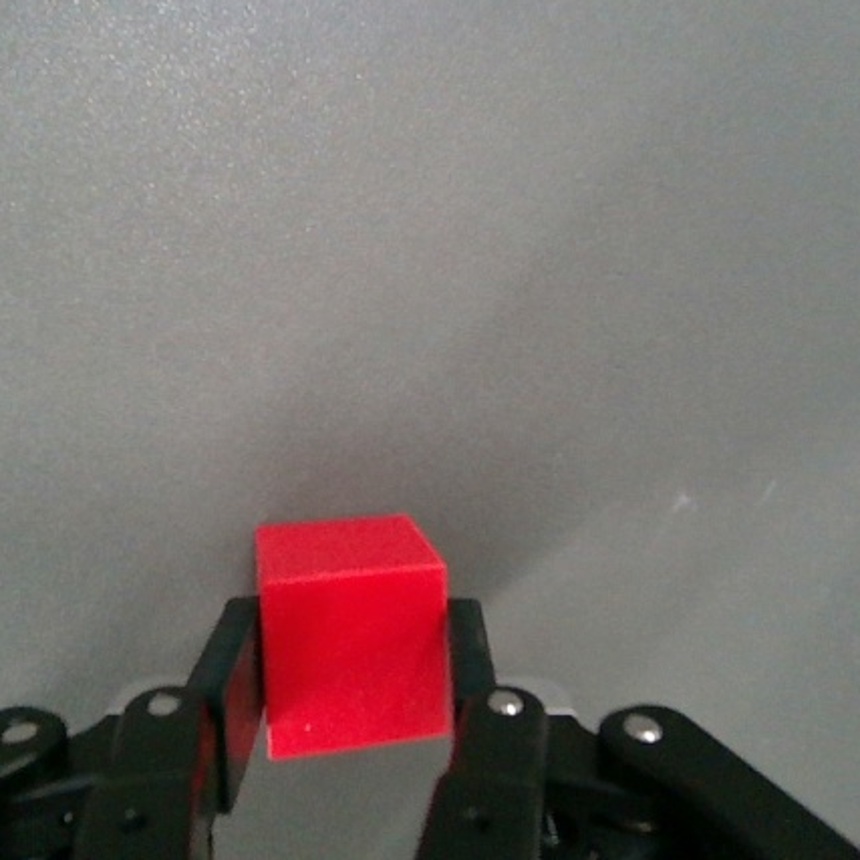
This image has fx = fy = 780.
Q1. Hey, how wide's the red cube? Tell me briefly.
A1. Around 0.035 m, I'd say.

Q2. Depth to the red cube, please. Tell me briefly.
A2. 0.146 m, roughly.

